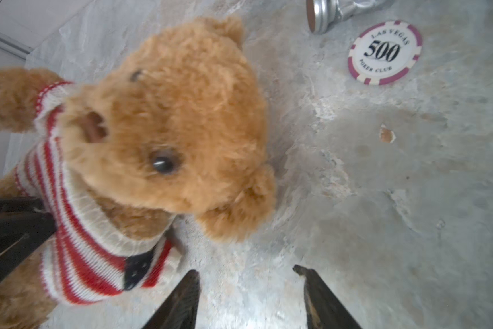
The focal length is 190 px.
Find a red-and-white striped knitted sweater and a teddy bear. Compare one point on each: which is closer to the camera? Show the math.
Red-and-white striped knitted sweater: pixel (95, 263), depth ≈ 13.3 cm
Teddy bear: pixel (148, 149), depth ≈ 10.0 cm
Depths: 10.0 < 13.3
Closer to the camera: teddy bear
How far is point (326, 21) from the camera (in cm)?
13.2
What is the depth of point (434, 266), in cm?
10.3
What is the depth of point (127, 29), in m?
0.287
